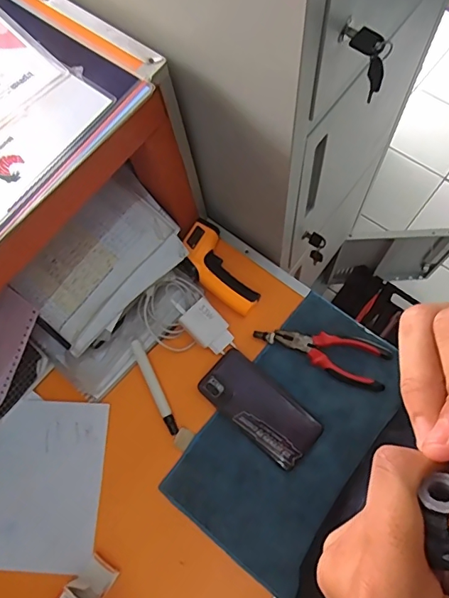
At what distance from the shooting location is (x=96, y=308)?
1.885ft

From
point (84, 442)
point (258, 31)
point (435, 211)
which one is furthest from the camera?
point (435, 211)

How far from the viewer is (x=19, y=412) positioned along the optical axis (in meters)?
0.65

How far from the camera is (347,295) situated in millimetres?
1533

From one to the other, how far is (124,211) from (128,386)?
23.9cm

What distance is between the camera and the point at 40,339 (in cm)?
65.4

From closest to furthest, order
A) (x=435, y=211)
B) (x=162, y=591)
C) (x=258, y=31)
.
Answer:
(x=258, y=31) < (x=162, y=591) < (x=435, y=211)

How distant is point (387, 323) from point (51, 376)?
3.493 ft

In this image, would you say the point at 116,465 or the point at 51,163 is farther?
the point at 116,465

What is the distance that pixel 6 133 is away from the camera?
1.368ft

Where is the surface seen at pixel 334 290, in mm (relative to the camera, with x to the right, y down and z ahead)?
(367, -27, 1538)

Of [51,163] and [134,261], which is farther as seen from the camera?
[134,261]

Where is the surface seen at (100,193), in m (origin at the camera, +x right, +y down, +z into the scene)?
(-0.157, -0.133, 0.585)

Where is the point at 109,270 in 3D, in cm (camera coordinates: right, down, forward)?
(-14.3, -3.6, 57.9)

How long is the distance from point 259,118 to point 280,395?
35.3cm

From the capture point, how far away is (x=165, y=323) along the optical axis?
0.66 metres

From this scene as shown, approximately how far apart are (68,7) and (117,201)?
212mm

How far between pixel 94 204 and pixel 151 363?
228 mm

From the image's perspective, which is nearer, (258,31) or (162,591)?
(258,31)

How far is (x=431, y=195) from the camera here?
5.515 feet

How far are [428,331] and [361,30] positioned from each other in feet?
1.00

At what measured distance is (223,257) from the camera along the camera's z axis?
27.30 inches

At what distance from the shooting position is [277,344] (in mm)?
643
